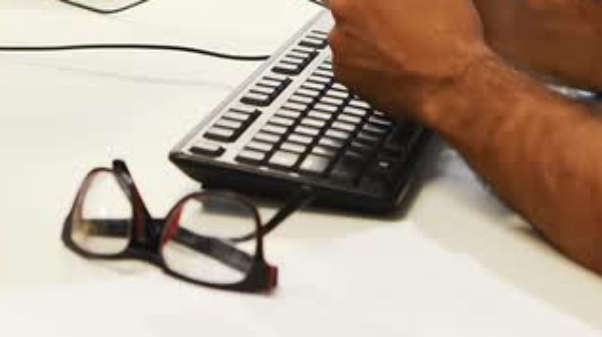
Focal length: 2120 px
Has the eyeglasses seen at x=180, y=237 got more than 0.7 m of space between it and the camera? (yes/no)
Yes
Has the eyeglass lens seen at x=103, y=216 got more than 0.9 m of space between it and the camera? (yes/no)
Yes
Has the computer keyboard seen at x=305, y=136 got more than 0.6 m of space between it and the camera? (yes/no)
Yes
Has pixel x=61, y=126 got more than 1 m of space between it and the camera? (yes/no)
Yes
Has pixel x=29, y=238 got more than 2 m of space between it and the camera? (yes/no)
No
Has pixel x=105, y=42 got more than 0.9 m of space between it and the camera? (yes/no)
Yes
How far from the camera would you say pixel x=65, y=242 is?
1.33 m
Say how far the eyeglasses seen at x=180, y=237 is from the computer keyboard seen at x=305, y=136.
0.15 m
